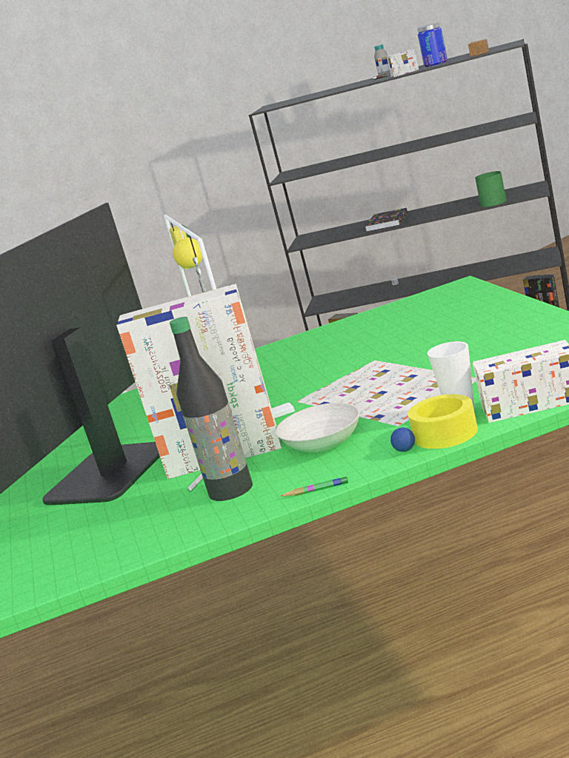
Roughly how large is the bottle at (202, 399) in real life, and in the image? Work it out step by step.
True span ≈ 30.6 cm
Opposite edges: (178, 317), (232, 498)
Span in the image = √((232 − 178)² + (498 − 317)²) = 189 px
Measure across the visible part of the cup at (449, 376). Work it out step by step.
True span ≈ 5.9 cm
Opposite edges: (435, 378), (471, 375)
Span in the image = √((471 − 435)² + (378 − 375)²) = 36 px
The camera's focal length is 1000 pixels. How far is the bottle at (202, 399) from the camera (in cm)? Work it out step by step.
Distance = focal length × true span ÷ span in the image = 1000 × 30.6 ÷ 189 = 161.9 cm
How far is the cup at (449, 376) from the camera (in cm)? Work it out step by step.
Distance = focal length × true span ÷ span in the image = 1000 × 5.9 ÷ 36 = 163.9 cm
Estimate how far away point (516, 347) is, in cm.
191.9
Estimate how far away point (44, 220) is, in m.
3.72
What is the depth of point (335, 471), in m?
1.61
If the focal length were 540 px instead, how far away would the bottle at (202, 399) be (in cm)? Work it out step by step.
Distance = focal length × true span ÷ span in the image = 540 × 30.6 ÷ 189 = 87.4 cm
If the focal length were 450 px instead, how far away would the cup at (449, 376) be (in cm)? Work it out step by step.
Distance = focal length × true span ÷ span in the image = 450 × 5.9 ÷ 36 = 73.8 cm
